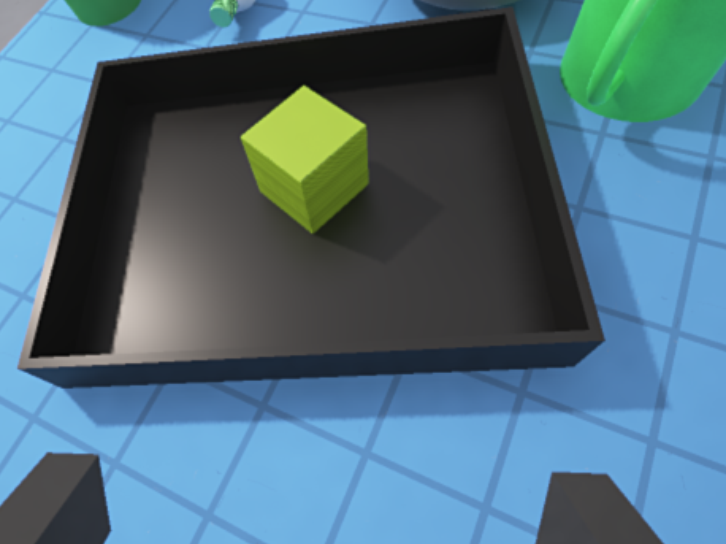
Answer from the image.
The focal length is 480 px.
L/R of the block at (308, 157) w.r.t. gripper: Left.
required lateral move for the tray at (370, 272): Right.
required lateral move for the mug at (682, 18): Right.
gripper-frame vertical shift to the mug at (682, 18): Up: 4.4 in.
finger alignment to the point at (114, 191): Left: 5.5 in / up: 1.0 in.
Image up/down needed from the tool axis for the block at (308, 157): Up.
